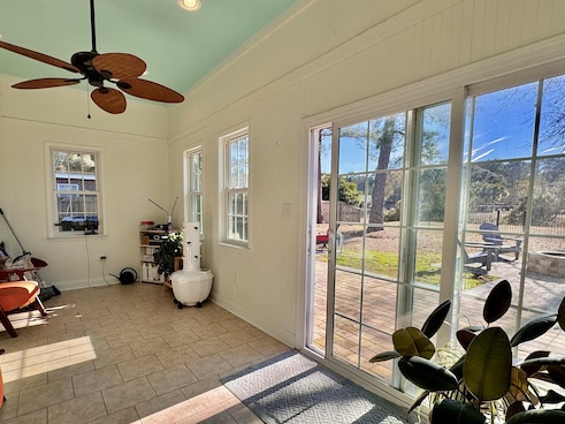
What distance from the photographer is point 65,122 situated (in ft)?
14.4

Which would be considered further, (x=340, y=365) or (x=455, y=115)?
(x=340, y=365)

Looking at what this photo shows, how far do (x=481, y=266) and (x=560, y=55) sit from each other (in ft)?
3.47

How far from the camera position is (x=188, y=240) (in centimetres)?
383

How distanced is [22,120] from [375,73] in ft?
15.3

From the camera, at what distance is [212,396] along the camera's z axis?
79.8 inches

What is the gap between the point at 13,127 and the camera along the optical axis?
400cm

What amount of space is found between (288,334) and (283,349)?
5.8 inches

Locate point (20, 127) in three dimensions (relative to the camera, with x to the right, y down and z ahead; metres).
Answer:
(-3.68, -1.17, 4.06)

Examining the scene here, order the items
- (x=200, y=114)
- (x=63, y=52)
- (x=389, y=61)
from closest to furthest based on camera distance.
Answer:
(x=389, y=61) → (x=63, y=52) → (x=200, y=114)

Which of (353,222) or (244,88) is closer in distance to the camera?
(353,222)

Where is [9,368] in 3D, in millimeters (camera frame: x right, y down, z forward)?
(-2265, 1295, 2253)

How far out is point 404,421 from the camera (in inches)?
73.3

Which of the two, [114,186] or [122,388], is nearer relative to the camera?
[122,388]

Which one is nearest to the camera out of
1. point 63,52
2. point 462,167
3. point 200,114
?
point 462,167

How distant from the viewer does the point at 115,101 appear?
2.53 metres

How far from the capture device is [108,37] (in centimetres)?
304

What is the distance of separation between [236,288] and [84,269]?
279cm

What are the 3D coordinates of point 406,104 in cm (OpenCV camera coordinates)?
(79, -68, 207)

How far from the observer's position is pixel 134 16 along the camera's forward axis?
9.05 feet

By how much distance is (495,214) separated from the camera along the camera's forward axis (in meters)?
1.73

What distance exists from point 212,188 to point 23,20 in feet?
7.93

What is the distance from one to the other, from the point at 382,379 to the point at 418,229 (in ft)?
3.64
